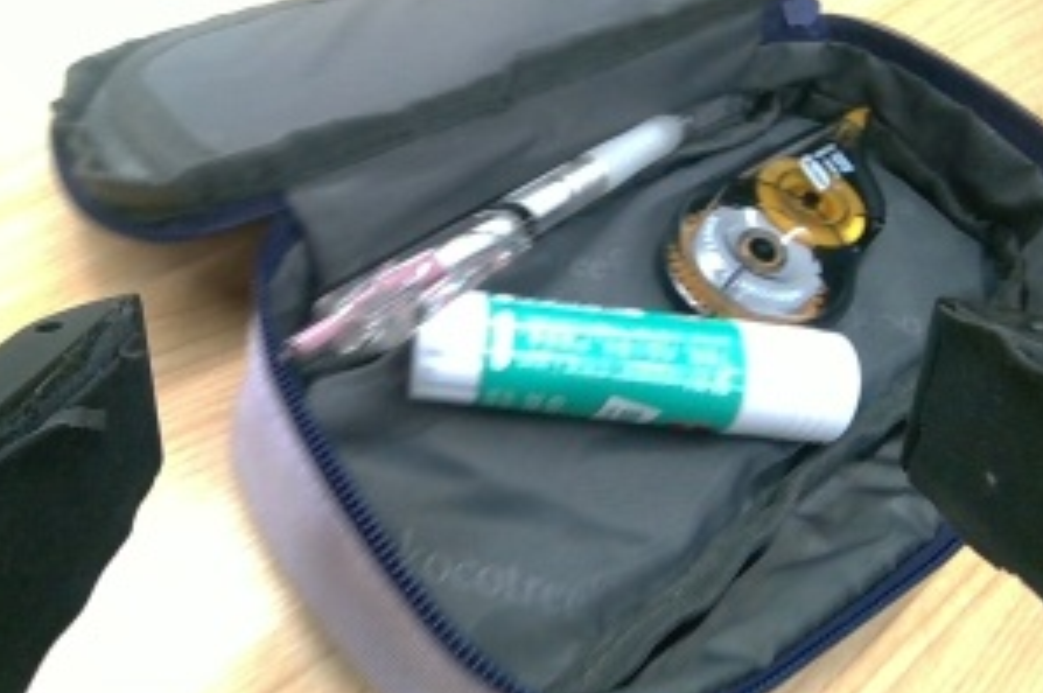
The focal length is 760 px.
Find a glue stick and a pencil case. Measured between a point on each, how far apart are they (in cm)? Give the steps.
Glue stick: at (558, 358), depth ~ 16.1 cm
Pencil case: at (561, 572), depth ~ 14.9 cm
Difference in the image plane ~ 4.1 cm
Depth difference = 16.1 - 14.9 = 1.2 cm
Total distance = sqrt(difference in the image plane**2 + depth difference**2) = sqrt(4.1**2 + 1.2**2) = 4.3 cm
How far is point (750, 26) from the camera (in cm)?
21.8
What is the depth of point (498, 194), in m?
0.197
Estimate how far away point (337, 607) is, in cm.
13.9
